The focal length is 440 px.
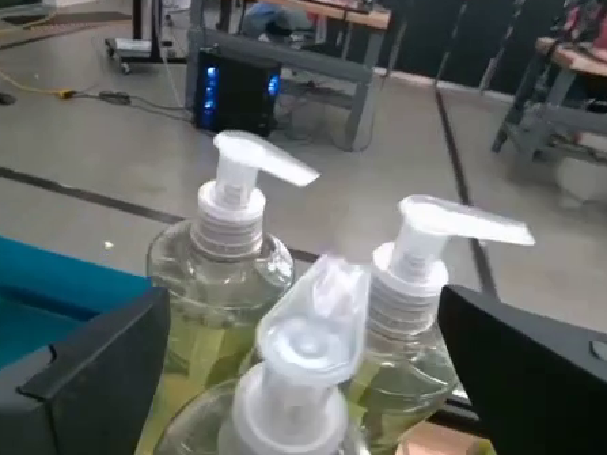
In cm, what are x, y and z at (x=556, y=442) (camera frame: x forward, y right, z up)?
(7.4, 4.1, -3.5)

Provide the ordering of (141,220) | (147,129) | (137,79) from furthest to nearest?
(137,79) → (147,129) → (141,220)

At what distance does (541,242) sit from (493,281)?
0.595 meters

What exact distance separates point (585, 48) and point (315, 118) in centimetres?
174.2

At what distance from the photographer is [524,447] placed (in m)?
0.081

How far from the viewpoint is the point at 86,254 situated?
5.349 ft

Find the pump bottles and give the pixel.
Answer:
(289, 337)

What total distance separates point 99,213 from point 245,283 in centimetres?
189.2

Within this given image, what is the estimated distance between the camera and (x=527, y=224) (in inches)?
101.90

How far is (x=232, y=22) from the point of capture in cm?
301.5

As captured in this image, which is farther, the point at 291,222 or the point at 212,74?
the point at 212,74

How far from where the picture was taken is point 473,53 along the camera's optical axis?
4435mm

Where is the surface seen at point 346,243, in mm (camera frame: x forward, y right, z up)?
(2038, 194, -74)

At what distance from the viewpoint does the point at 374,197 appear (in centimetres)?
248.0

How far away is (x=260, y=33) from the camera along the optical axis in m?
2.940

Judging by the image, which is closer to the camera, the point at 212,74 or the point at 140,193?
the point at 140,193

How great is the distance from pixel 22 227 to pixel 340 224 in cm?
138.8

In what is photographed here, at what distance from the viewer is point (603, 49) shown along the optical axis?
2.833 metres
